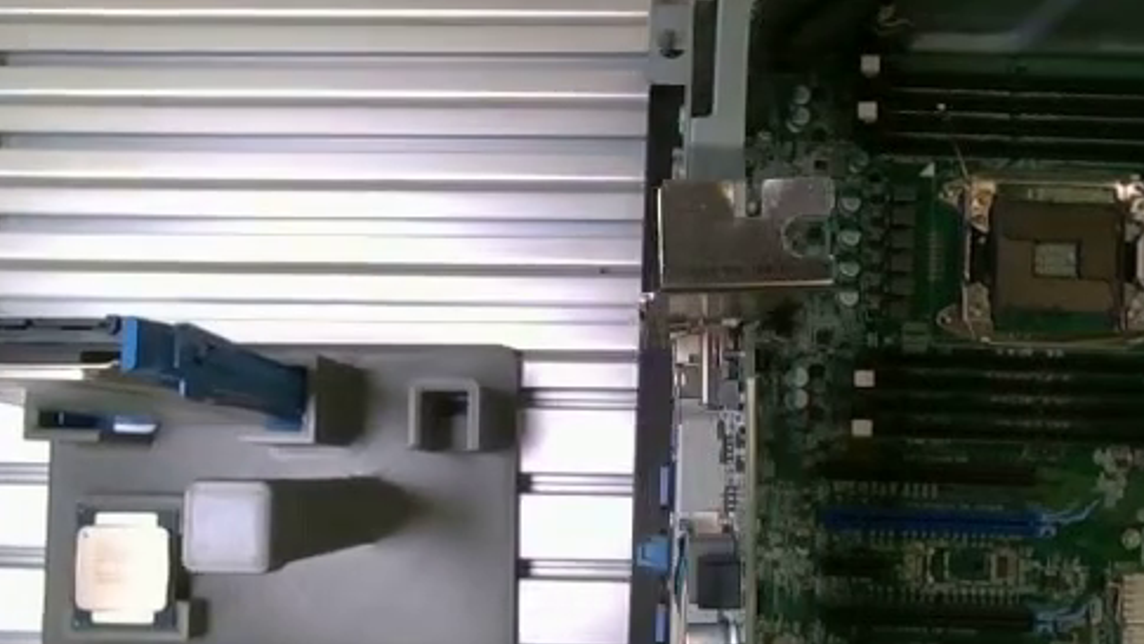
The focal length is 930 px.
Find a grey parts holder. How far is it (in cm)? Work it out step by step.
Pixel: (352, 642)
Opposite edges: (49, 559), (515, 581)
Apparent size = √((515 - 49)² + (581 - 559)²) = 467 px
Real size ≈ 21.8 cm
Distance from the camera = focal length · real size / apparent size = 930 · 21.8 / 467 = 43.4 cm
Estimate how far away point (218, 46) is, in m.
0.45
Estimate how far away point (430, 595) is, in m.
0.42
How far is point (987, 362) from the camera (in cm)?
40.2
